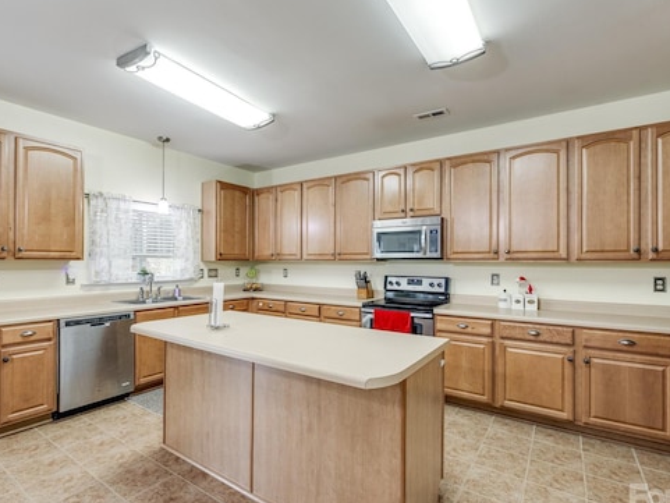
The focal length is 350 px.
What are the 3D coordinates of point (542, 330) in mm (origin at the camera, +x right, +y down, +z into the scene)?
(1621, 630, 2783)

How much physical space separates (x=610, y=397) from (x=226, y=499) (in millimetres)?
2674

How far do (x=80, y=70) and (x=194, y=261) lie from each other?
239 cm

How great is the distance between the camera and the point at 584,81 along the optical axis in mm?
2711

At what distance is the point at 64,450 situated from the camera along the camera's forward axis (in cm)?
235

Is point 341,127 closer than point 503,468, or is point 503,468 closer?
point 503,468

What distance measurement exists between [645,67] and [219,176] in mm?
4373

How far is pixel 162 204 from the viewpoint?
3.43 meters

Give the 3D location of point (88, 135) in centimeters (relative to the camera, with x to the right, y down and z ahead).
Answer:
(-244, -113, 351)

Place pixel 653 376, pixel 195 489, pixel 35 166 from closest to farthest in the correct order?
1. pixel 195 489
2. pixel 653 376
3. pixel 35 166

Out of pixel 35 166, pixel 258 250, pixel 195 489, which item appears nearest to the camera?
pixel 195 489

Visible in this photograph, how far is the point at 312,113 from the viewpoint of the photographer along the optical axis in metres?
3.27

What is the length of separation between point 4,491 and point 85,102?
2838mm

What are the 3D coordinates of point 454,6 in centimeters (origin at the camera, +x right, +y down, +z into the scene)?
(57, -117, 177)

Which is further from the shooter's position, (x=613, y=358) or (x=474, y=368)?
(x=474, y=368)

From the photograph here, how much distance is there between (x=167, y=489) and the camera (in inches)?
77.0

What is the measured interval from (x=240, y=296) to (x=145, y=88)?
100 inches

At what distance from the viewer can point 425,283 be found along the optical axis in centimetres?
383

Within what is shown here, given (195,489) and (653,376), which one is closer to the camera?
(195,489)

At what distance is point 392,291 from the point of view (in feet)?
13.3

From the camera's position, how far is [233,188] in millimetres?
4724

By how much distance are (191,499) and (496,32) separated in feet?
10.4

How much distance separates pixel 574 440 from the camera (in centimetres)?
260
